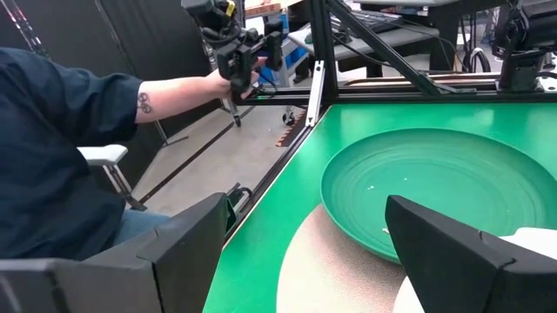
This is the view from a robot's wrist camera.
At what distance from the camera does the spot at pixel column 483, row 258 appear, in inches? 2.4
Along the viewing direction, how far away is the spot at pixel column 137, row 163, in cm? 236.3
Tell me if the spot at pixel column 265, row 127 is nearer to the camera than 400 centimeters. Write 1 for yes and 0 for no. 1
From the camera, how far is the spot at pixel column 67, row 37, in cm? 184.6
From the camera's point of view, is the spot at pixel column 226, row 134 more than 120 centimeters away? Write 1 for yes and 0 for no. 1
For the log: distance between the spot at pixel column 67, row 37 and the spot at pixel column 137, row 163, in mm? 1007
